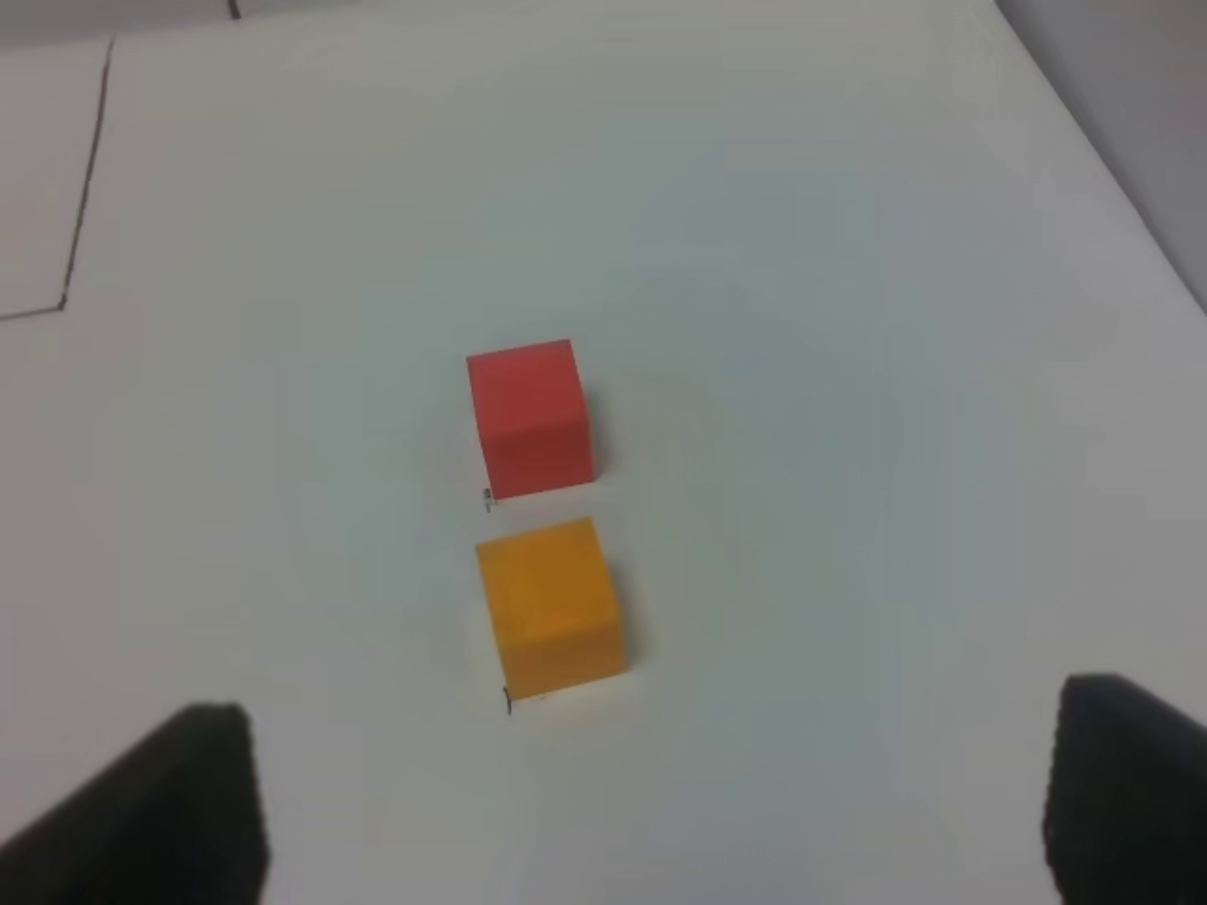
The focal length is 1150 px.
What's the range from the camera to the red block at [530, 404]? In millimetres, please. 421 mm
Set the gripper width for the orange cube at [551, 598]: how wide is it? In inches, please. 1.6 in
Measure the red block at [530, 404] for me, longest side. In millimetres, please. 57 mm
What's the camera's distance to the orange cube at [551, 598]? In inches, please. 14.7 in
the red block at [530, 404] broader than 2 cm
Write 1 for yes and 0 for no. 1
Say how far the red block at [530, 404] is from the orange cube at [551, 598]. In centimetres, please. 8.1 cm
